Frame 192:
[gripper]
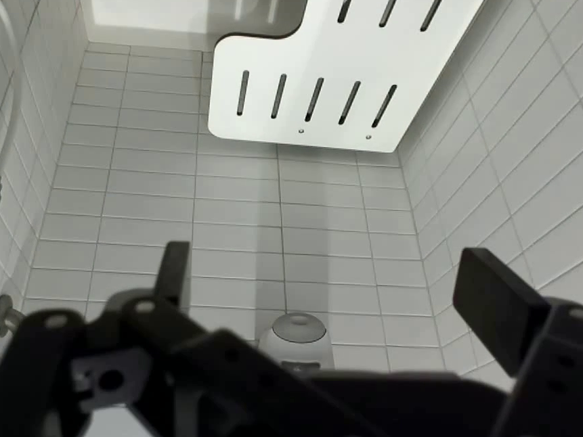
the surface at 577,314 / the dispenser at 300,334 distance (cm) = 86.6
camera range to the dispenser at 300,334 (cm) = 96.5
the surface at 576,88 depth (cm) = 81.3
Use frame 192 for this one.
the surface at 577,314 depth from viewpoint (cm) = 12.5
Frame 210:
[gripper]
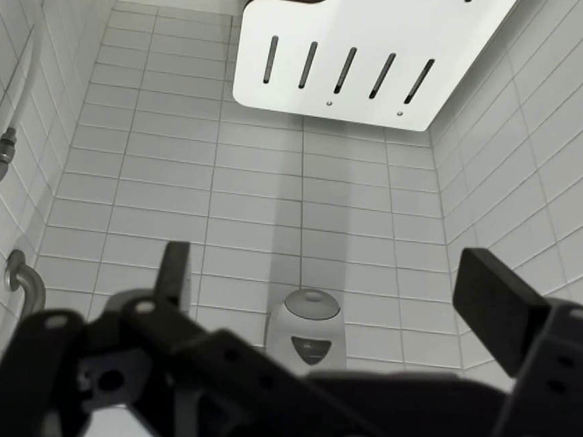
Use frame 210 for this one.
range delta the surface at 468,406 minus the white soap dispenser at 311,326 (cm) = -83.4
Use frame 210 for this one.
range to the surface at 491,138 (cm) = 109.2
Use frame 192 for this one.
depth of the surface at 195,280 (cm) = 114.2
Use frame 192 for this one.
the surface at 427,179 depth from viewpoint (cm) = 127.2
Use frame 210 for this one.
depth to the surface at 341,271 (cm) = 114.1
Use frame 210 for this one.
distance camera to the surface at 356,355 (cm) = 103.8
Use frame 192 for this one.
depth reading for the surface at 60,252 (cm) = 114.3
